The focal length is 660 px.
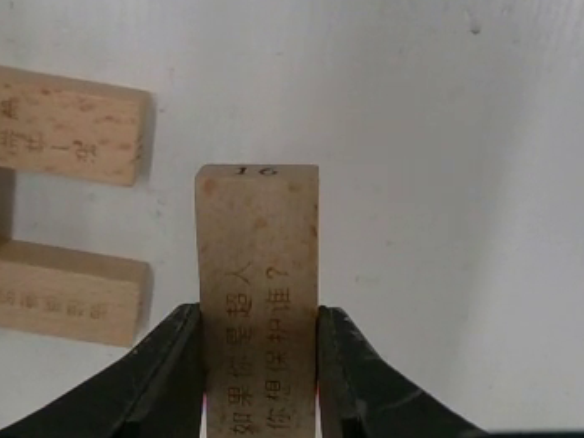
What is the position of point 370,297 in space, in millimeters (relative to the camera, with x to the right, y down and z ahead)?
(25, 26, 213)

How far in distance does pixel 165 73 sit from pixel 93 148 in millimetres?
29

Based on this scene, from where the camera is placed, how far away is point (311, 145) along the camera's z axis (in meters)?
0.192

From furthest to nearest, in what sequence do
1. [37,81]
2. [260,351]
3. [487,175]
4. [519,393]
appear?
1. [519,393]
2. [487,175]
3. [37,81]
4. [260,351]

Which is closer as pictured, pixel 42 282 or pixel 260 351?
pixel 260 351

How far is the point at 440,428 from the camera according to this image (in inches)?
3.08

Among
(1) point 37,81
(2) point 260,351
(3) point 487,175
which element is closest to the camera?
(2) point 260,351

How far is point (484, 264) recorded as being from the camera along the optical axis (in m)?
0.209

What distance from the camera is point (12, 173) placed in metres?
0.193

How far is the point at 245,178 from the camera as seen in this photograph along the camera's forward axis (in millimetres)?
127

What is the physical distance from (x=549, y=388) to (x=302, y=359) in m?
0.128

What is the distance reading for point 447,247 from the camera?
20.6 centimetres

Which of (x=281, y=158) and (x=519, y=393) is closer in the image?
(x=281, y=158)

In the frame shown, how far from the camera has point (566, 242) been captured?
20.6 centimetres

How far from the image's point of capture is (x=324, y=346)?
0.118 metres

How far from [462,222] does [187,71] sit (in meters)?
0.094

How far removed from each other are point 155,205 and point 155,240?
0.039ft

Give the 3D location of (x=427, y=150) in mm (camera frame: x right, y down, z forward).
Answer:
(39, -20, 194)

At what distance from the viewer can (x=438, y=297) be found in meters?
0.213

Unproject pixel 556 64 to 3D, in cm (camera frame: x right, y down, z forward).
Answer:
(7.3, -4.3, 18.5)

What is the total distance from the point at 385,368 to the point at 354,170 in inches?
3.94

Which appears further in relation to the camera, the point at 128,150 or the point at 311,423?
the point at 128,150
